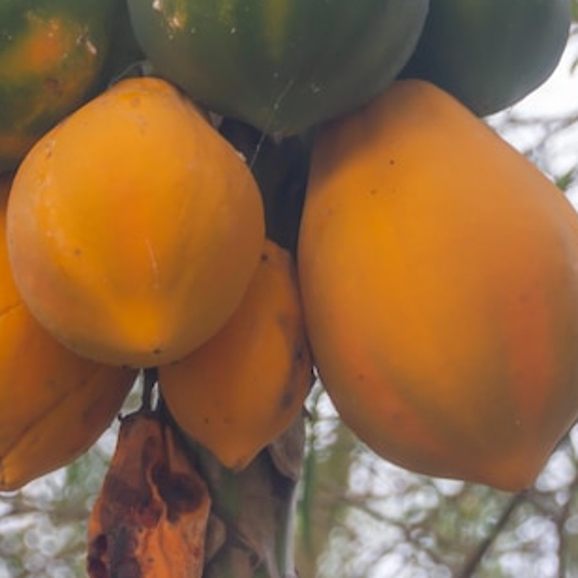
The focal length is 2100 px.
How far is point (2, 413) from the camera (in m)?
0.957
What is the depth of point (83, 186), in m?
0.905
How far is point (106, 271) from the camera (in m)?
0.898
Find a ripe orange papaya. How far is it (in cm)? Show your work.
Location: (445, 291)
Edges: (381, 96), (513, 486)
Span in the image = √((513 − 381)² + (486 − 96)²) = 412 px
Physical span ≈ 18.3 cm
Distance from the camera = focal length × physical span ÷ span in the image = 2100 × 18.3 ÷ 412 = 93.3 cm
